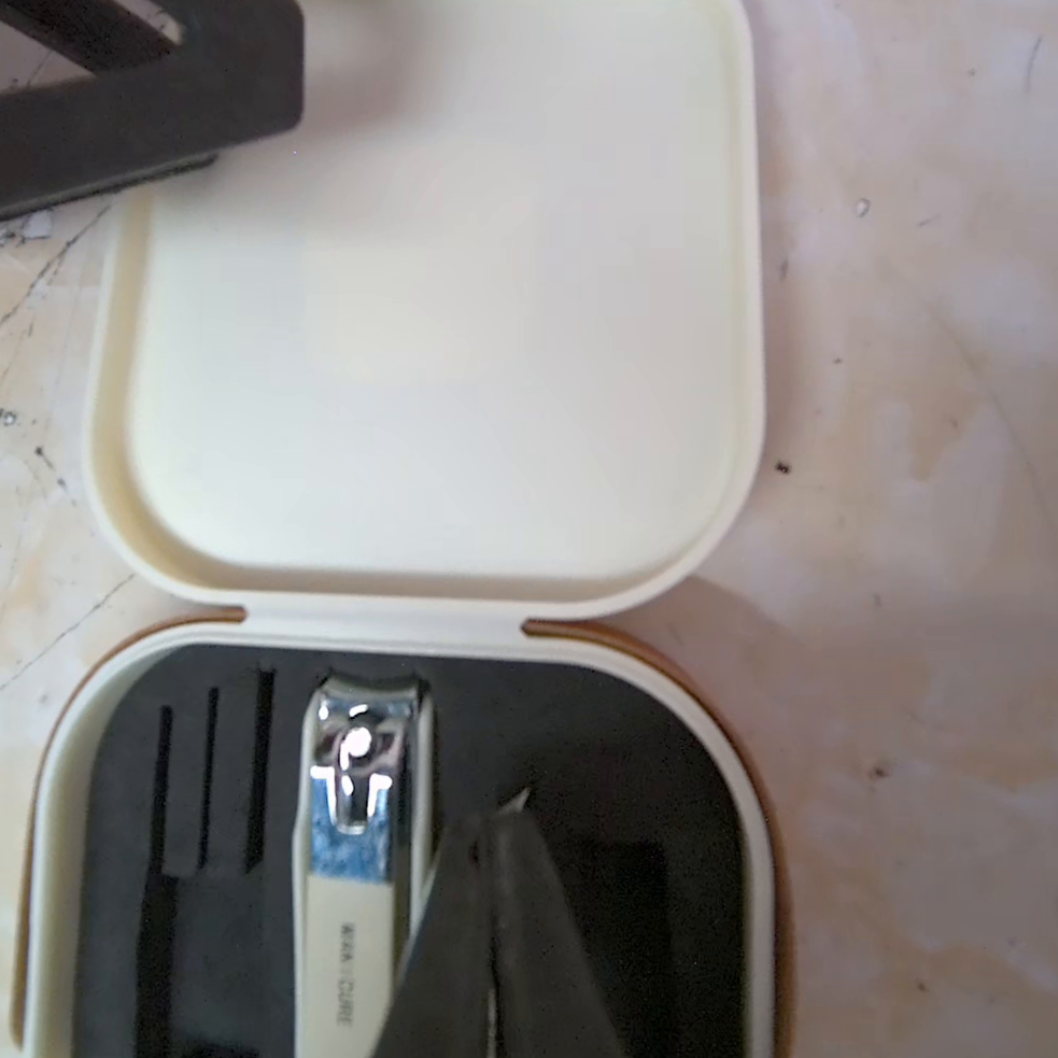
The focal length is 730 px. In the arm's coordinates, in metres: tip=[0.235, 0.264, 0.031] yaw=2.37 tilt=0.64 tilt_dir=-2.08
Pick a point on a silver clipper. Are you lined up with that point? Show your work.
Silver clipper: at (362, 842)
Spot straight below the gripper: (509, 829)
Offset right in the picture ≈ -0.018 m
Offset up in the picture ≈ 0.002 m
Picture right, in the arm's axes = (cos(yaw), sin(yaw)) = (cos(2.37), sin(2.37)) = (-0.717, 0.697)
Picture up, in the arm's axes = (-sin(yaw), cos(yaw)) = (-0.697, -0.717)
Move = offset right × picture right + offset up × picture up = -0.018 × (-0.717, 0.697) + 0.002 × (-0.697, -0.717) = (0.012, -0.014) m
Target = tip + move = (0.235, 0.264) + (0.012, -0.014) = (0.247, 0.250) m
Distance to move = √(0.012² + (-0.014)²) = 0.018 m
Lined up (within 0.02 m)? 0.018 < 0.02, so yes
